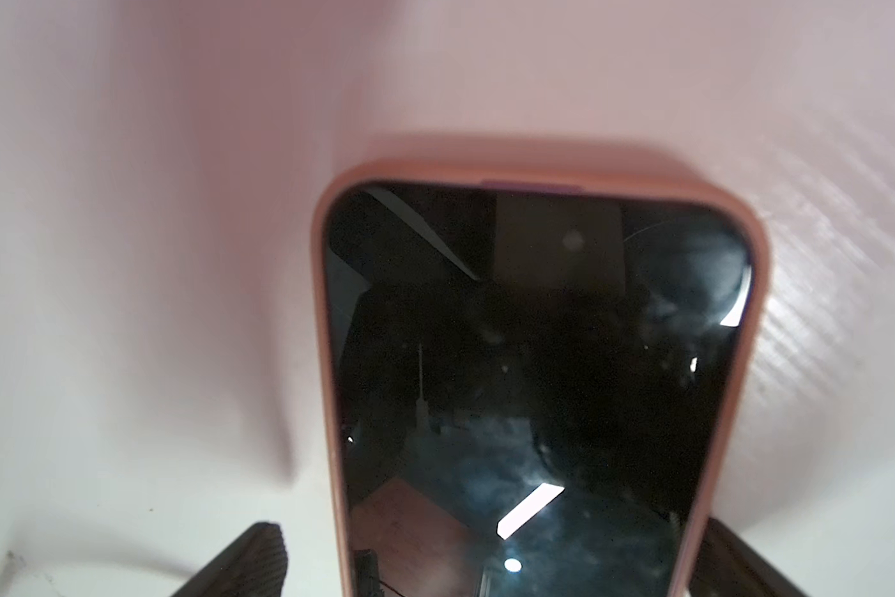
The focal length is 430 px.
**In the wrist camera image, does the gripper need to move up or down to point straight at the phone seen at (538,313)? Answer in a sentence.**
To point right at the phone, the image-frame shift for the gripper is up.

